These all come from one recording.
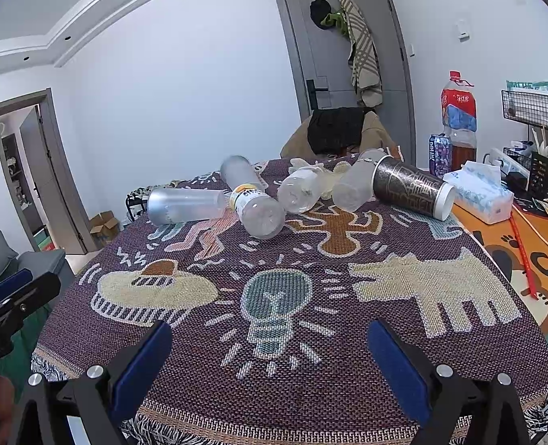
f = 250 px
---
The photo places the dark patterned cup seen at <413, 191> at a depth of 34.6 cm.
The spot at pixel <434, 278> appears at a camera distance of 23.1 cm.
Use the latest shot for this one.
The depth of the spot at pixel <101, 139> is 194.7 cm.
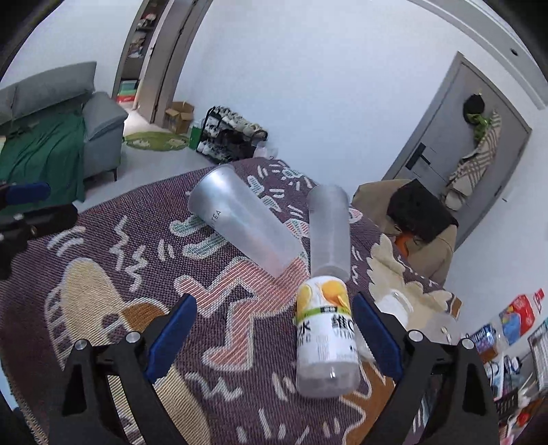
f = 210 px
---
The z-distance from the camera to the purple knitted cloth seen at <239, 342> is 19.5 cm.
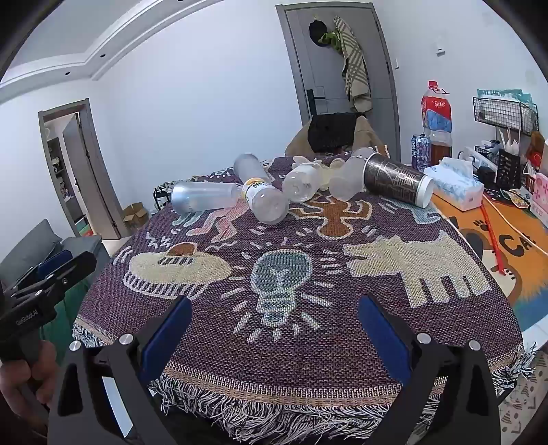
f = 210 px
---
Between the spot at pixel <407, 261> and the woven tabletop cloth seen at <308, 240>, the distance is 14.8 cm.
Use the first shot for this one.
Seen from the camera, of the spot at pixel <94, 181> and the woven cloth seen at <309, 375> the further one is the spot at pixel <94, 181>.
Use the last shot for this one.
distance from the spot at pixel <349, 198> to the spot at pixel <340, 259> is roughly 18.1 cm
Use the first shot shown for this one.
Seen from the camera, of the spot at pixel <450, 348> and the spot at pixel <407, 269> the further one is the spot at pixel <407, 269>.
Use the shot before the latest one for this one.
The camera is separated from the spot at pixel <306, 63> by 130.0 cm.
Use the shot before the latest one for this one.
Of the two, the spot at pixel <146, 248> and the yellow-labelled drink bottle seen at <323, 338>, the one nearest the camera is the yellow-labelled drink bottle seen at <323, 338>.
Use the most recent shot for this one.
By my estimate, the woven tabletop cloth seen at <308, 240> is 31.4 cm from the camera.
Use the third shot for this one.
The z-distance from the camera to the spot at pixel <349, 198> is 39.6 cm.
